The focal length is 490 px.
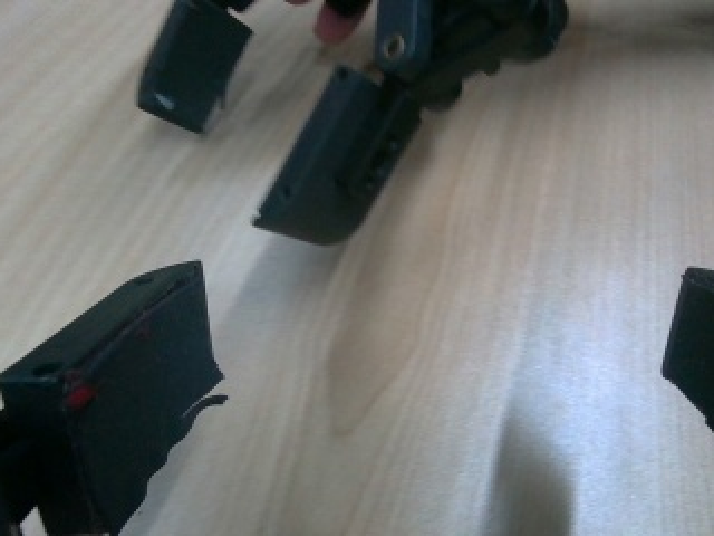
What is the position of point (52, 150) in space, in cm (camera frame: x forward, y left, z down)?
(17.9, 10.7, -4.1)

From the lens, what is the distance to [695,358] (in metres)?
0.08

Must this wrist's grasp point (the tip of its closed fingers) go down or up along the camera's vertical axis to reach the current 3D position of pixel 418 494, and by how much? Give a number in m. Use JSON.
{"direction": "down", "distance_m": 0.047}

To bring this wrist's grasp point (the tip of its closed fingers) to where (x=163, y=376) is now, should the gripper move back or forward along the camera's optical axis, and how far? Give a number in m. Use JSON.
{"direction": "back", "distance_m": 0.036}

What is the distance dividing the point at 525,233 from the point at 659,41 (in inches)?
5.31

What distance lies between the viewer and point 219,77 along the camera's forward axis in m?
0.17

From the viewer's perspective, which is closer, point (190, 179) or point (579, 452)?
point (579, 452)

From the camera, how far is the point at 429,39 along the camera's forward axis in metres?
0.10

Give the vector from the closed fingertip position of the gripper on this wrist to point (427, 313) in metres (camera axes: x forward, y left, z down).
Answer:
(0.028, -0.003, 0.006)

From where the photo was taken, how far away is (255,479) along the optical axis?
0.12 m

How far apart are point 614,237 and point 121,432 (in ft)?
0.49

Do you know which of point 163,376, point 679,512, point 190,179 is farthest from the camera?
point 190,179

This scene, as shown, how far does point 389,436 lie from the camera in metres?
0.12

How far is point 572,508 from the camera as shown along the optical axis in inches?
4.42

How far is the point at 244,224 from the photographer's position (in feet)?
0.52

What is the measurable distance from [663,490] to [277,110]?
17.3cm

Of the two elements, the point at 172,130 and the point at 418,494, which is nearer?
the point at 418,494

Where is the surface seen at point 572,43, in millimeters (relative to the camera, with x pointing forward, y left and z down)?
(209, -96, -101)

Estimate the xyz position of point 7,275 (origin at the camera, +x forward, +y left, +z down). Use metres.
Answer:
(0.151, 0.103, 0.002)

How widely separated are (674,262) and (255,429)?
5.38 inches

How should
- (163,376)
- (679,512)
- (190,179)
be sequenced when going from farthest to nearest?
(190,179) → (679,512) → (163,376)

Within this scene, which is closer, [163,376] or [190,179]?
[163,376]

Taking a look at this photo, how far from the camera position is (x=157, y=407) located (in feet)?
0.24

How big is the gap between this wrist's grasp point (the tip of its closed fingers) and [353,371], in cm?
3.4

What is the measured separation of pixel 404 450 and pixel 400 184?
88mm

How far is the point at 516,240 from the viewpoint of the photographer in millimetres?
154

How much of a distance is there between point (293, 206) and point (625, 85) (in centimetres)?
16.7
